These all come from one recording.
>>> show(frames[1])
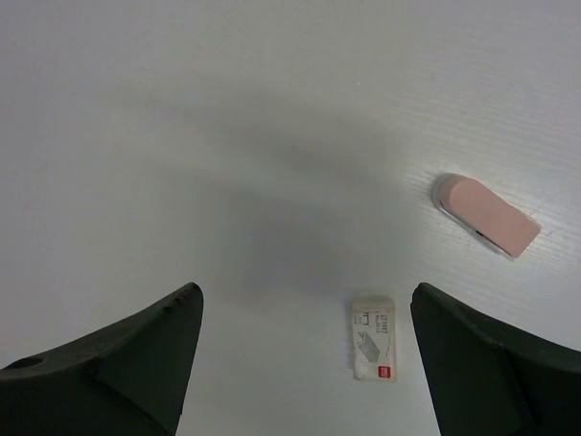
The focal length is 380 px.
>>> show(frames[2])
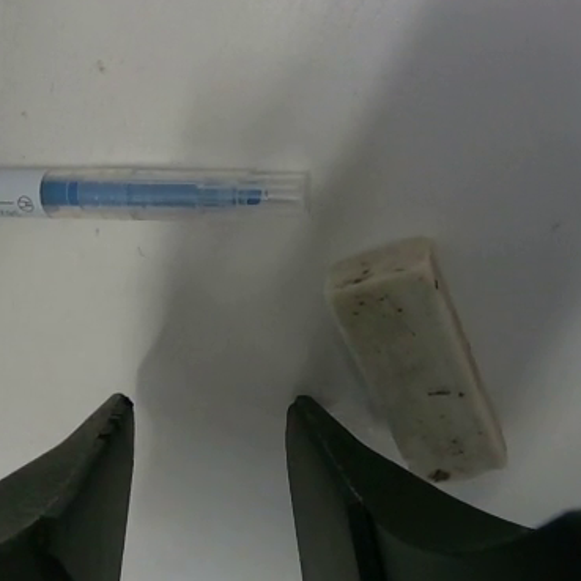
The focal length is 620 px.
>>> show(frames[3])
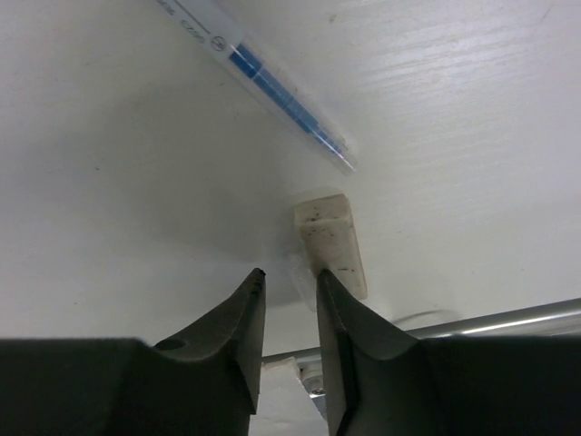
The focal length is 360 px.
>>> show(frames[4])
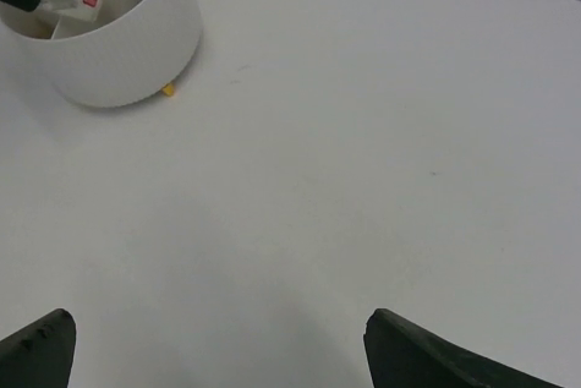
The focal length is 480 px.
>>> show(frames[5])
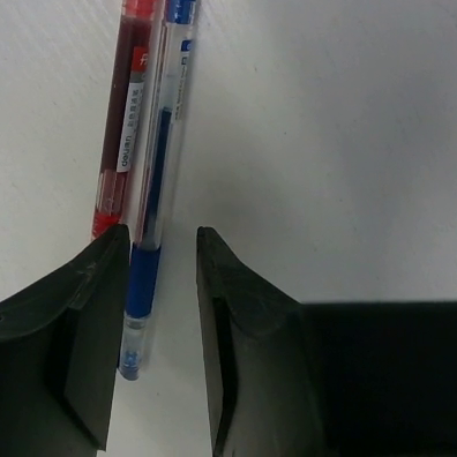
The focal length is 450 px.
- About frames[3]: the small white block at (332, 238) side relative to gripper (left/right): Right
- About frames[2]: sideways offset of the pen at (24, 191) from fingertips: Left by 37mm
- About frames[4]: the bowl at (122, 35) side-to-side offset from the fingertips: Left by 67mm
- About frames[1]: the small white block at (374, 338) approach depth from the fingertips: 35mm
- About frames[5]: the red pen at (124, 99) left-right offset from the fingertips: Left by 11mm
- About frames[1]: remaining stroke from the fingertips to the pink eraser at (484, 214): 68mm
